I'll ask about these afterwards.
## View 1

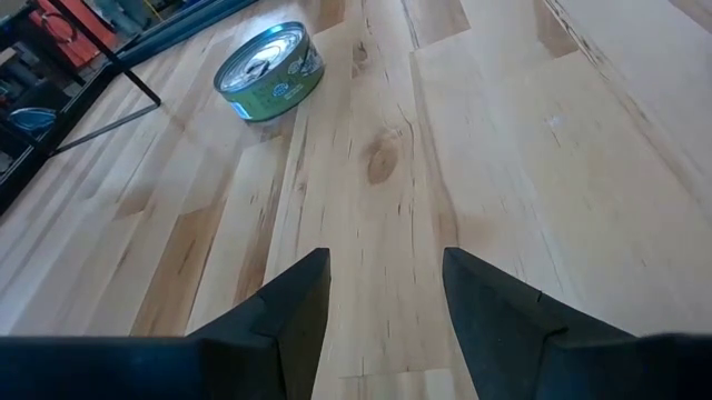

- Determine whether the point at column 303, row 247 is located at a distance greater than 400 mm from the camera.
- nope
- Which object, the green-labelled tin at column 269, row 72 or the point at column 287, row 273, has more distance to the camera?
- the green-labelled tin at column 269, row 72
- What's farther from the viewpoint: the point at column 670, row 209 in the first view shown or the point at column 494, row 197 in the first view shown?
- the point at column 494, row 197 in the first view shown
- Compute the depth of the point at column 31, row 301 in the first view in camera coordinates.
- 268 mm
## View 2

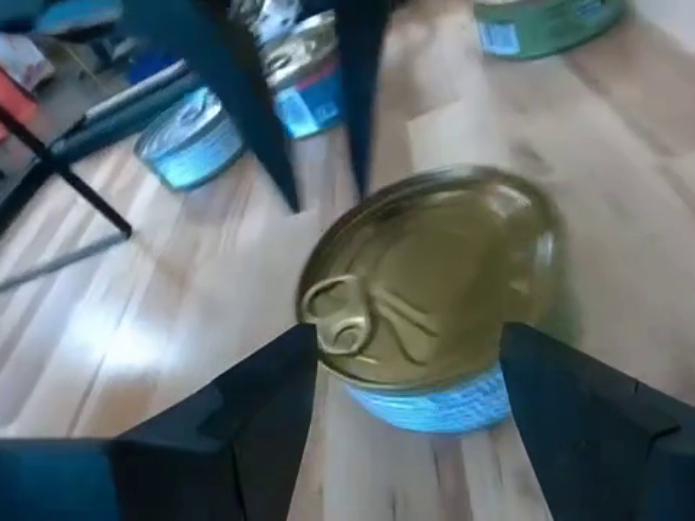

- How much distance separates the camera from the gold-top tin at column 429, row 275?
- 139 mm
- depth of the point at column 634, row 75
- 204 mm
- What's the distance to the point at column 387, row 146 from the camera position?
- 259 mm
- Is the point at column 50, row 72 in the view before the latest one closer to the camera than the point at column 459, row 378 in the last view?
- nope
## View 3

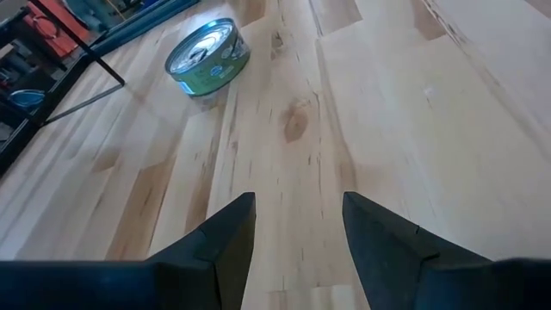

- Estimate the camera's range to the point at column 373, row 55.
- 203 mm
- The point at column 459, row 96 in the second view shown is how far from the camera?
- 261 mm
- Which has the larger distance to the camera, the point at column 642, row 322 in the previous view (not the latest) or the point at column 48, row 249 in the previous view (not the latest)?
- the point at column 48, row 249 in the previous view (not the latest)
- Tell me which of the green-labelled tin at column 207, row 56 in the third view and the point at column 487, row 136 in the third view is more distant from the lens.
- the green-labelled tin at column 207, row 56 in the third view
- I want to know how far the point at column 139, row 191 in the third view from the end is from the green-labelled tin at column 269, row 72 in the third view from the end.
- 156 mm
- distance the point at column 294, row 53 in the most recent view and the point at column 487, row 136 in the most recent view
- 171 mm
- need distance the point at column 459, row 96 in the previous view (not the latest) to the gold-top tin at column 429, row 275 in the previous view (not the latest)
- 161 mm
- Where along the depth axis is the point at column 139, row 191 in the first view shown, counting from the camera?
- 303 mm
